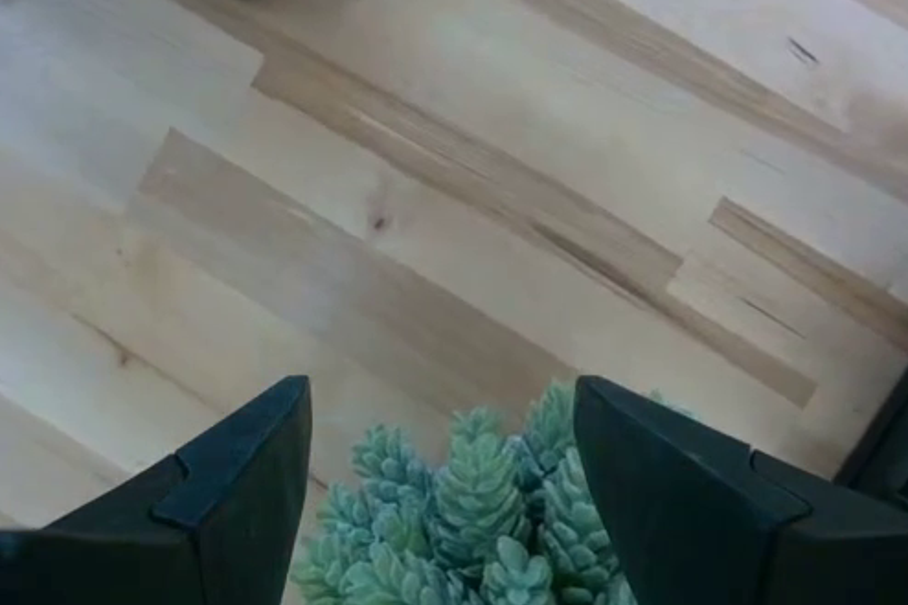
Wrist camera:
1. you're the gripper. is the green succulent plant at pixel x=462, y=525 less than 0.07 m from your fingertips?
Yes
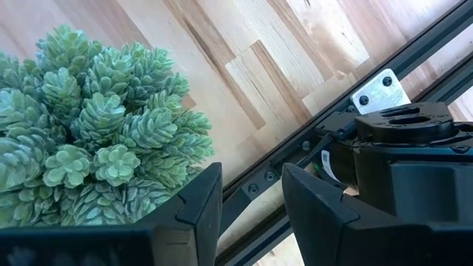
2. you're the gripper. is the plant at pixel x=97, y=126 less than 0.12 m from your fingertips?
Yes
